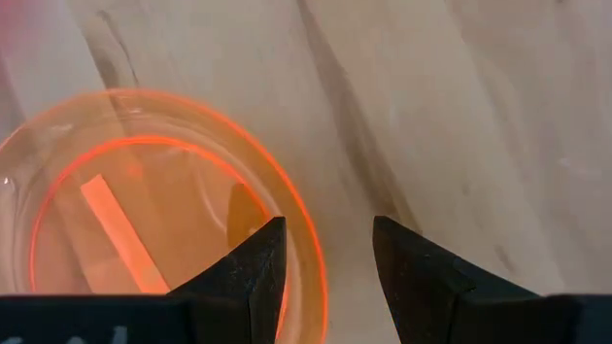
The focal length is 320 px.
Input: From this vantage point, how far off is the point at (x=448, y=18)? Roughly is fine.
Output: 0.12 meters
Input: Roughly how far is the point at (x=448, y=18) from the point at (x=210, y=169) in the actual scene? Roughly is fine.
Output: 0.11 meters
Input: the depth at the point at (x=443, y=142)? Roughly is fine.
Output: 0.12 meters
